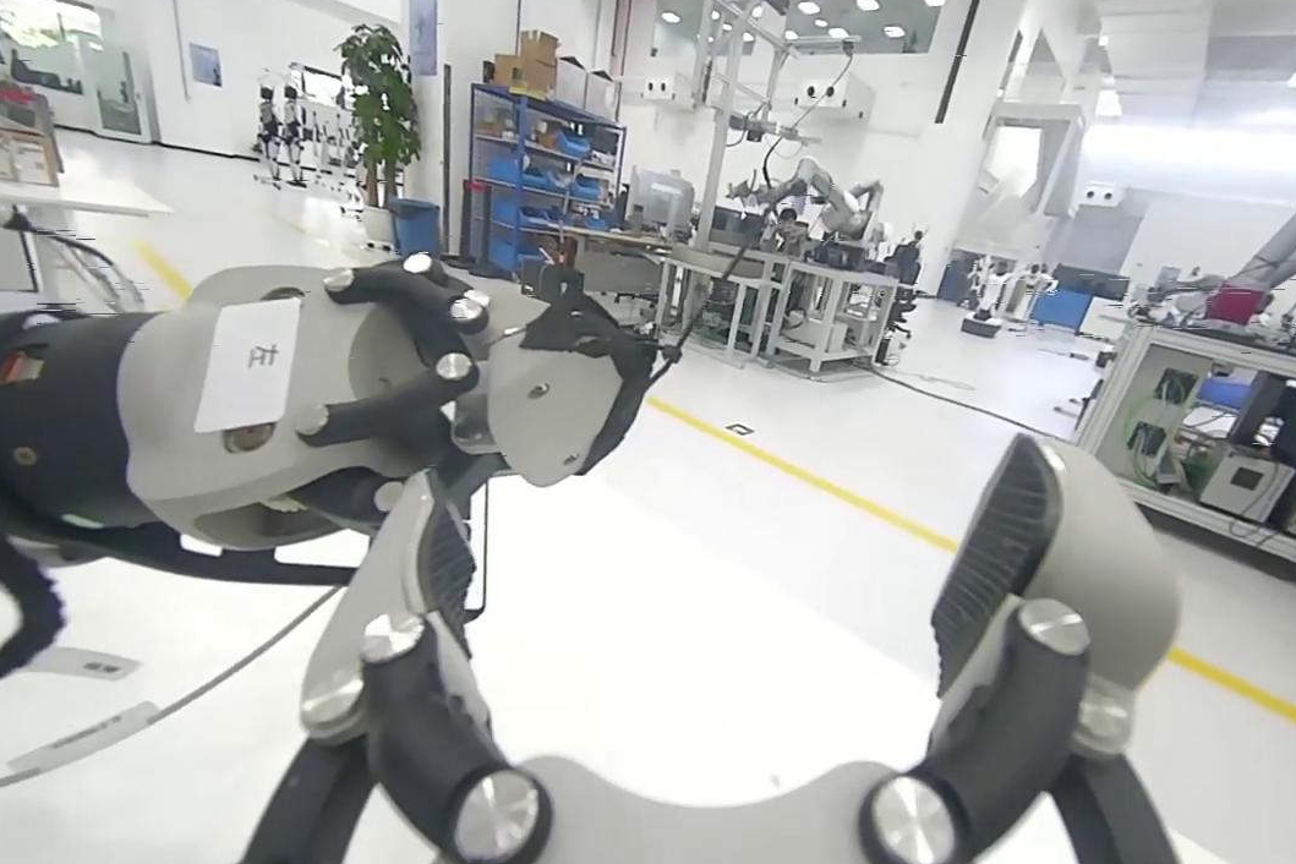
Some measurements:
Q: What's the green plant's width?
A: 1.6 feet
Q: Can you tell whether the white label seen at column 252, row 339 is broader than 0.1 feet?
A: no
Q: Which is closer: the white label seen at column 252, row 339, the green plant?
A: the white label
